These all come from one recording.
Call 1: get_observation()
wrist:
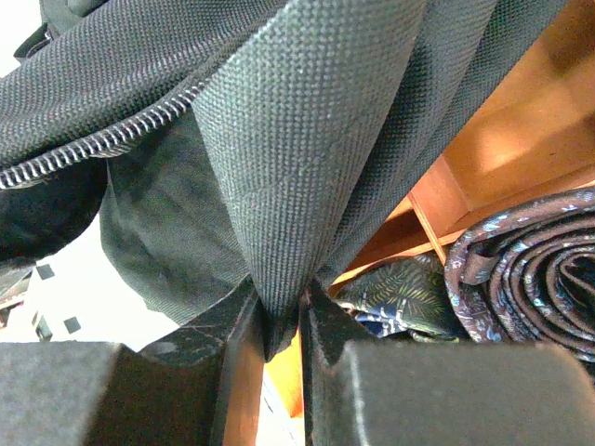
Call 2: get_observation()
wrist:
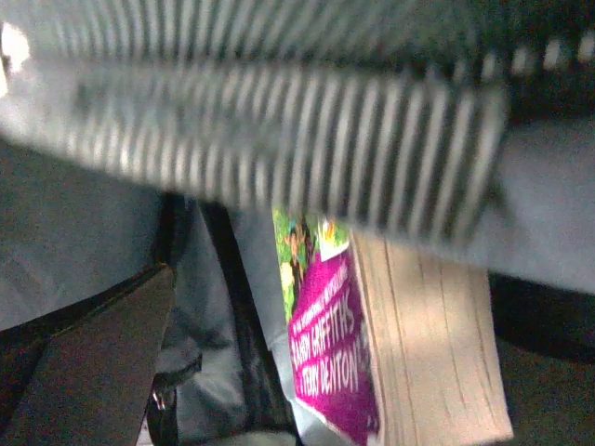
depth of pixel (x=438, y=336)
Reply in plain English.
The range from the camera to pixel (x=438, y=336) is 8.0cm.
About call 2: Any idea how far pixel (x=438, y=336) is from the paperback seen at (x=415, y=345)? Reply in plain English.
Measured point to point, pixel (x=438, y=336) and the paperback seen at (x=415, y=345) are 0.5cm apart.
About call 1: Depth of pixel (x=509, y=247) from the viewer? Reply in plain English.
The image puts pixel (x=509, y=247) at a depth of 14.7cm.
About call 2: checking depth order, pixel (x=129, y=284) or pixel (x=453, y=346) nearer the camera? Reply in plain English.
Weighing pixel (x=129, y=284) against pixel (x=453, y=346) for camera distance, the nearer is pixel (x=453, y=346).
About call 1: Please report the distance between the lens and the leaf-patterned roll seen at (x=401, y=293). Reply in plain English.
The range from the camera to the leaf-patterned roll seen at (x=401, y=293) is 17.1cm.
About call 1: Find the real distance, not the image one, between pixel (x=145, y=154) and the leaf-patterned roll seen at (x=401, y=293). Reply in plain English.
Straight-line distance, pixel (x=145, y=154) to the leaf-patterned roll seen at (x=401, y=293): 14.6cm.
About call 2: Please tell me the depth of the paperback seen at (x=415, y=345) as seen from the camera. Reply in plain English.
In camera coordinates, the paperback seen at (x=415, y=345) has a depth of 8.0cm.
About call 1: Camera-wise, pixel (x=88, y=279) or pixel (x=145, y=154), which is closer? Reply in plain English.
Of pixel (x=88, y=279) and pixel (x=145, y=154), the one in front from the camera's view is pixel (x=145, y=154).
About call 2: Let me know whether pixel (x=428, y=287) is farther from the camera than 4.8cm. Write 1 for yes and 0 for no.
1
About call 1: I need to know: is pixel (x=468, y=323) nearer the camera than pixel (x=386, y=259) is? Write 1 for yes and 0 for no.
1
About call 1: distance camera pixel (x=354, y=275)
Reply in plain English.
Pixel (x=354, y=275) has a depth from the camera of 20.5cm.
